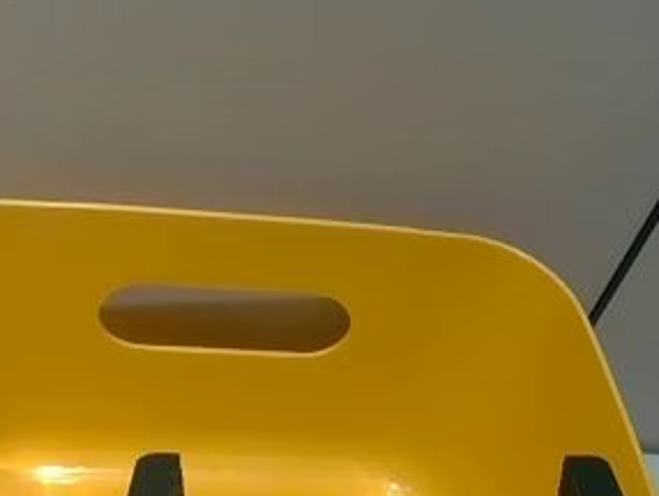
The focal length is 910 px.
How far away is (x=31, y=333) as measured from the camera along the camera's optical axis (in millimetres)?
286

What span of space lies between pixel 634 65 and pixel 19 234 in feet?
0.584

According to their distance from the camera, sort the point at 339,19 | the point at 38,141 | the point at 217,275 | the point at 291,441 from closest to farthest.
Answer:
1. the point at 339,19
2. the point at 38,141
3. the point at 217,275
4. the point at 291,441

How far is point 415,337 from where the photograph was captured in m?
0.306

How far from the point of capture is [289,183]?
0.274 m

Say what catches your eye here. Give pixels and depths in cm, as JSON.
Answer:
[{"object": "deep yellow bin", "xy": [222, 236], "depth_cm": 27.0}]

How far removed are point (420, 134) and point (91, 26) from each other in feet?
0.311

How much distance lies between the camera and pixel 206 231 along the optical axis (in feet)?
0.878

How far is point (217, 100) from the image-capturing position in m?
0.252

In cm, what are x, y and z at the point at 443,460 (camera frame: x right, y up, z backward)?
(4.2, -7.9, -33.4)

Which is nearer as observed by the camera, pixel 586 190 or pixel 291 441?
pixel 586 190

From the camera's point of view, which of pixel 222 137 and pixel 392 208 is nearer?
pixel 222 137

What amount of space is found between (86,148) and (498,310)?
0.136 m

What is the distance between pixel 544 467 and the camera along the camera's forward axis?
0.909 ft

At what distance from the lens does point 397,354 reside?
0.311m

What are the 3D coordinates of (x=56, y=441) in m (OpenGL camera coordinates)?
(-0.099, -0.070, -0.322)

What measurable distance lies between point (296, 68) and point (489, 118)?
57mm

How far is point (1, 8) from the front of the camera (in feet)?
0.752
